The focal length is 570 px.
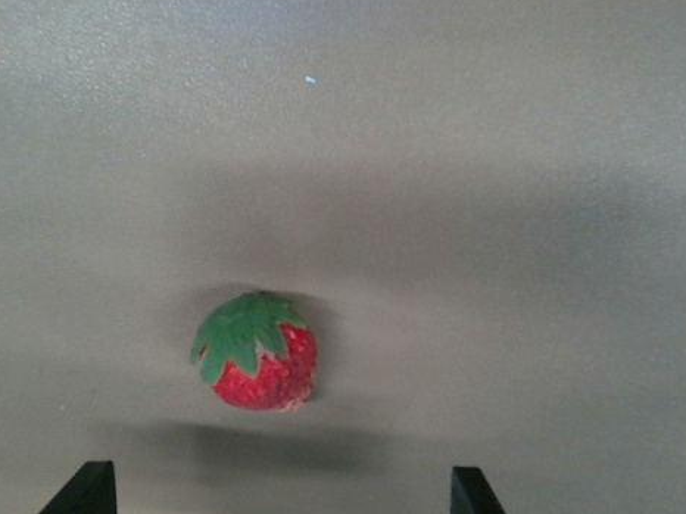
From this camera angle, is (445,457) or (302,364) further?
(445,457)

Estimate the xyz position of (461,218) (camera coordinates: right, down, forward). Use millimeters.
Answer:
(33, -11, 159)

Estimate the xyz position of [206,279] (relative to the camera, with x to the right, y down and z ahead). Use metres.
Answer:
(-0.039, 0.006, 0.162)

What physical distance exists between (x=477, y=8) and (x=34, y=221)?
133mm

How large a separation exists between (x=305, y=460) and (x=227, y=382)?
5.2cm

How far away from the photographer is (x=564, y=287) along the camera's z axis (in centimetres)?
16.4

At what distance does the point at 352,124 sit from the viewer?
15.3 centimetres

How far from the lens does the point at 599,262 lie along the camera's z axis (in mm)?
162

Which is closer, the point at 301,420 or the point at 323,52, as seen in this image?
the point at 323,52

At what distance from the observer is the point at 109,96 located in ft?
0.495

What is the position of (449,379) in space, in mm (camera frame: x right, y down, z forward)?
(32, 36, 170)

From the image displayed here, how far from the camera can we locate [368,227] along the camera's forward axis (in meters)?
0.159

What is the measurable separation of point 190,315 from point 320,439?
0.055 m

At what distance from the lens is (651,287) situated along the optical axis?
0.164 metres

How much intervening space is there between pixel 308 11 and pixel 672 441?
0.540 ft

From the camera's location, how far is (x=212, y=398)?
6.74 inches

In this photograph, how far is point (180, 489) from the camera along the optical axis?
178mm

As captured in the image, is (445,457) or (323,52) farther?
(445,457)

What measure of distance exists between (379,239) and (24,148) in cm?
10.1

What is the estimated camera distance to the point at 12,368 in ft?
0.552

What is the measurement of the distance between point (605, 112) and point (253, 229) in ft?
0.327
